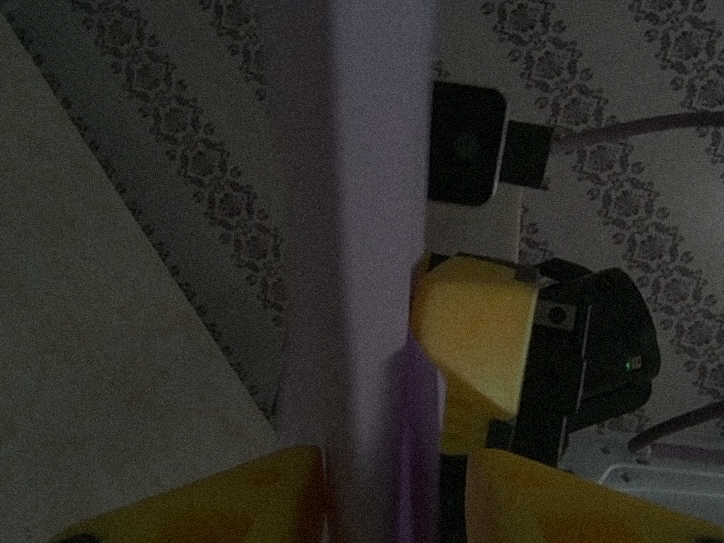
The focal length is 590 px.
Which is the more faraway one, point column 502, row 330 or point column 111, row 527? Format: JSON {"result": "point column 502, row 330"}
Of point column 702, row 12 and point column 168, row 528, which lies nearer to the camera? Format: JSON {"result": "point column 168, row 528"}
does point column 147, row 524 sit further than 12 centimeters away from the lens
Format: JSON {"result": false}
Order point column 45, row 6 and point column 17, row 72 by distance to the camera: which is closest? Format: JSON {"result": "point column 17, row 72"}
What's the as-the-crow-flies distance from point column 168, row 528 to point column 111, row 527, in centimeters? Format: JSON {"result_cm": 0.6}
